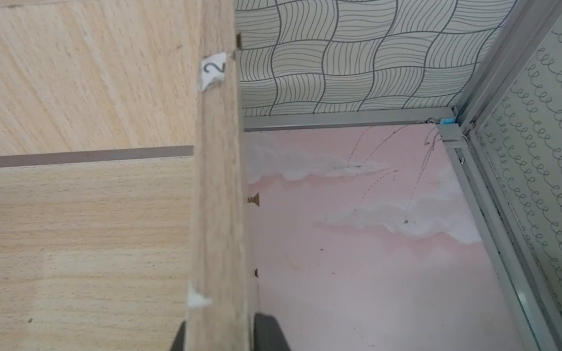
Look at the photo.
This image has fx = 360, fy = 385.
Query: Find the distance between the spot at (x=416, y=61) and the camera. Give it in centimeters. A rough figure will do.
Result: 52
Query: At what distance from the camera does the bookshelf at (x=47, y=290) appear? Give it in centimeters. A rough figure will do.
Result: 18
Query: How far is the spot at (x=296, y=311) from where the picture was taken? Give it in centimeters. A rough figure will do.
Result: 43
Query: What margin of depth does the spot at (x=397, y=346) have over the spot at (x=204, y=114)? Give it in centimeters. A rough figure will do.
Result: 32
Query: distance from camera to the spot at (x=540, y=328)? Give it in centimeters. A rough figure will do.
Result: 46
